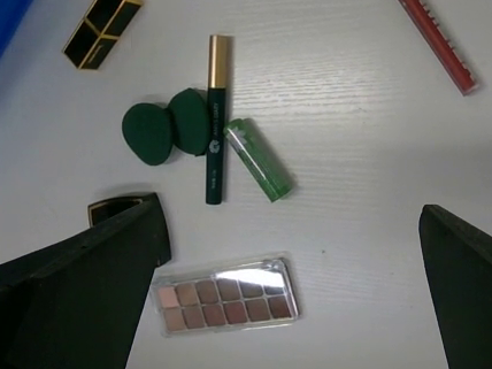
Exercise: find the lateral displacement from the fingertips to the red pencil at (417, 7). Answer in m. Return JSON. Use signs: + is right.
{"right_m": 0.076}
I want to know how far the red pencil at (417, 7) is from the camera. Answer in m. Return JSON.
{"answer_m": 0.289}
